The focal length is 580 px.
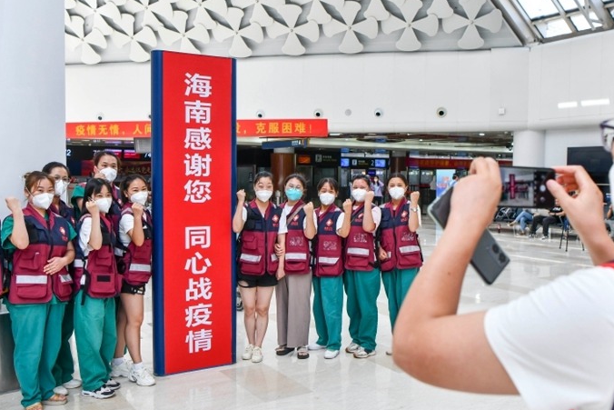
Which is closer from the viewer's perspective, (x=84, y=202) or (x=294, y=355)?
(x=84, y=202)

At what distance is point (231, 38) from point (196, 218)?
44.1ft

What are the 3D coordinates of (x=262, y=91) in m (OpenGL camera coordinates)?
(-1.30, 3.28, -16.97)

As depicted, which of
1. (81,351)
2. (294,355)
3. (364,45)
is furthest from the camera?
(364,45)

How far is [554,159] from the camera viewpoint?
48.9ft

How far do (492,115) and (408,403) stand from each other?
12799 millimetres

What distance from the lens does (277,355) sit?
472 cm

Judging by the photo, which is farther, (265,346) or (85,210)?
(265,346)

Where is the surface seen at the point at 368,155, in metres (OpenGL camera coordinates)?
(2.54, 2.02, -24.05)

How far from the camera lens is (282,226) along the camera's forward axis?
4674 mm

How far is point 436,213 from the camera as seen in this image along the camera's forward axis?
0.92 m

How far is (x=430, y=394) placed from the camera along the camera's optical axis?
3810 mm

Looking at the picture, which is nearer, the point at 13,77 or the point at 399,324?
the point at 399,324

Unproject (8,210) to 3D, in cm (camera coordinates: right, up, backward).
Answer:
(-195, -4, -383)

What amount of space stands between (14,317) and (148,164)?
19.7m

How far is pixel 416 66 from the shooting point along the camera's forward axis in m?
15.7

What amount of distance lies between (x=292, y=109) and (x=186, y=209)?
1298cm

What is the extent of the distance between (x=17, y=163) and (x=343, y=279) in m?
2.63

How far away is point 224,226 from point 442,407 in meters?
2.00

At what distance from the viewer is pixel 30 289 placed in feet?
11.3

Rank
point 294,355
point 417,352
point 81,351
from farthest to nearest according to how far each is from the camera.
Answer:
point 294,355 → point 81,351 → point 417,352

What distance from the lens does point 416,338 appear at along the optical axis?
0.76 meters

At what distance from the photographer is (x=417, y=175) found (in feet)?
84.2
